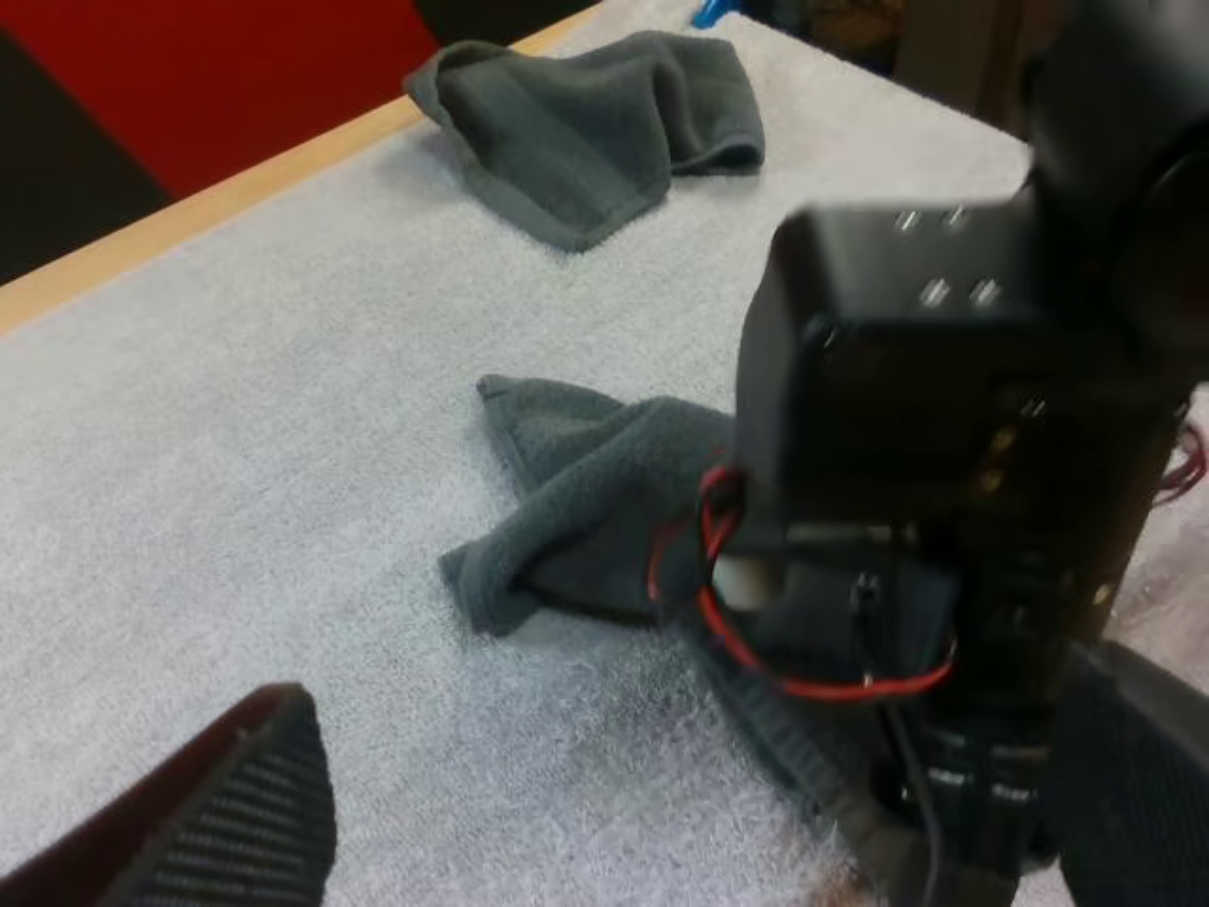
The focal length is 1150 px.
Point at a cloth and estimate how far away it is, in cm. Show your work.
Location: (569, 146)
Opposite edges: (457, 149), (763, 133)
Apparent size = sqrt((763 - 457)**2 + (149 - 133)**2) = 306 px
Actual size ~ 18.1 cm
Distance from the camera = focal length * actual size / apparent size = 1150 * 18.1 / 306 = 68.0 cm
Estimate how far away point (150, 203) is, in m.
0.996
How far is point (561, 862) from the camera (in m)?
0.410
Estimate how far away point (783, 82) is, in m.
0.760
